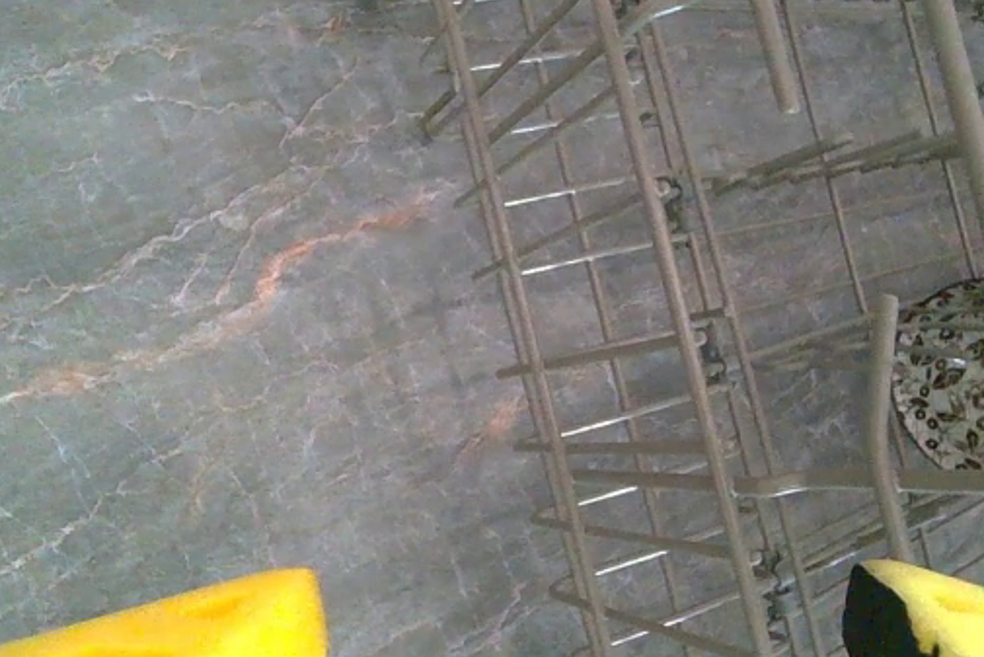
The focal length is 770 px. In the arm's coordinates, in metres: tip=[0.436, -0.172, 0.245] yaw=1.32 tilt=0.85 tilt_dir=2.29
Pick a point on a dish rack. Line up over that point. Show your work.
Dish rack: at (700, 566)
Going straight down, the gripper lands at: (258, 528)
Offset right in the picture: about 0.206 m
Offset up in the picture: about -0.025 m
Picture right, in the arm's axes = (cos(yaw), sin(yaw)) = (cos(1.32), sin(1.32)) = (0.248, 0.969)
Picture up, in the arm's axes = (-sin(yaw), cos(yaw)) = (-0.969, 0.248)
Move = offset right * picture right + offset up * picture up = 0.206 * (0.248, 0.969) + (-0.025) * (-0.969, 0.248) = (0.075, 0.193) m
New position = tip + move = (0.436, -0.172) + (0.075, 0.193) = (0.511, 0.021) m
Length of the move = sqrt(0.075^2 + 0.193^2) = 0.207 m
Lined up before moving (within 0.02 m)? 0.207 >= 0.02, so no
